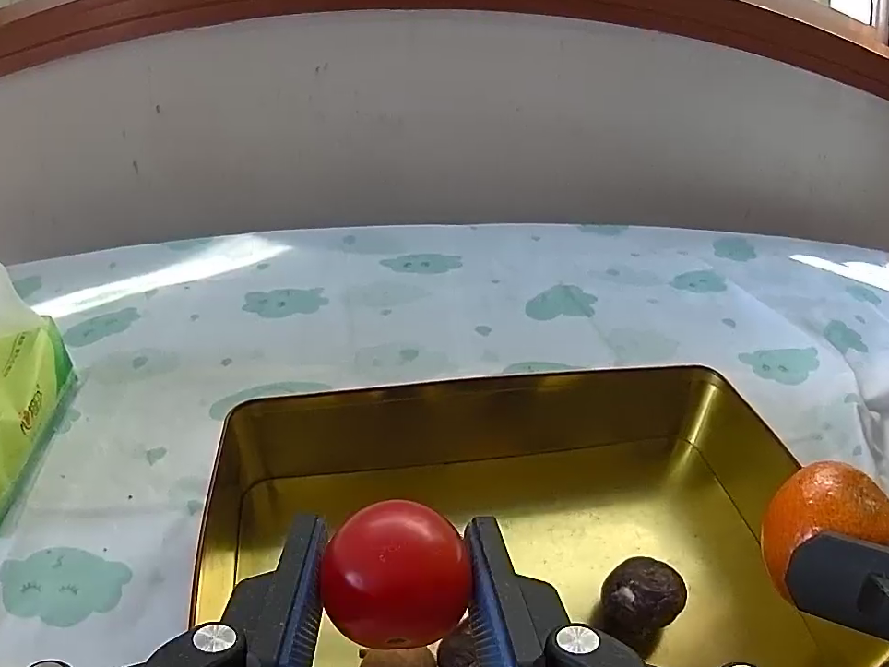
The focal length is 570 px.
Prompt: Asked to hand over the left-hand one of the two as seen in the picture, which would you give, the dark wrinkled fruit at x=644, y=593 or the red tomato at x=395, y=574?
A. the red tomato
B. the dark wrinkled fruit
Response: A.

Prompt: Rotate this picture by 180°. Which side is the red tomato at x=395, y=574 on relative to the dark wrinkled fruit at x=644, y=593, left or right?
A. left
B. right
Response: B.

Prompt: If the dark wrinkled fruit at x=644, y=593 were put where the red tomato at x=395, y=574 is and the red tomato at x=395, y=574 where the dark wrinkled fruit at x=644, y=593 is, would the red tomato at x=395, y=574 be moving away from the camera?
A. yes
B. no
Response: A.

Prompt: Towing the dark wrinkled fruit at x=644, y=593 and the red tomato at x=395, y=574 away from the lens together, is the red tomato at x=395, y=574 the trailing one?
A. no
B. yes
Response: B.

